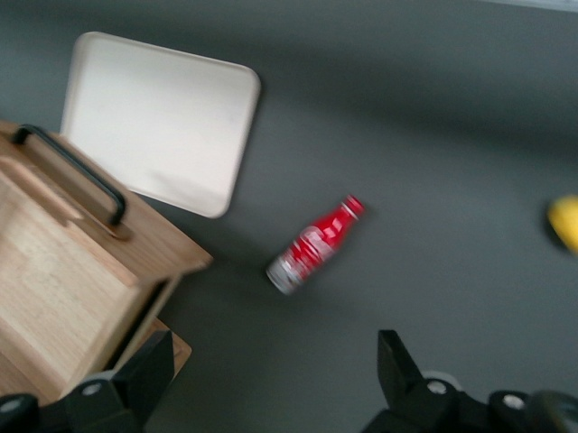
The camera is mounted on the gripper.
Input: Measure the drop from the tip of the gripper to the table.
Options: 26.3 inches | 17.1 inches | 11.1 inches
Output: 17.1 inches
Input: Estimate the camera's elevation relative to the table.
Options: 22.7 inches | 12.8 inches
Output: 22.7 inches
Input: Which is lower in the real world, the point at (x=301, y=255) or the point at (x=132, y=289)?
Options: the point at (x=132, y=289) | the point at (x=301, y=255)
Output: the point at (x=301, y=255)
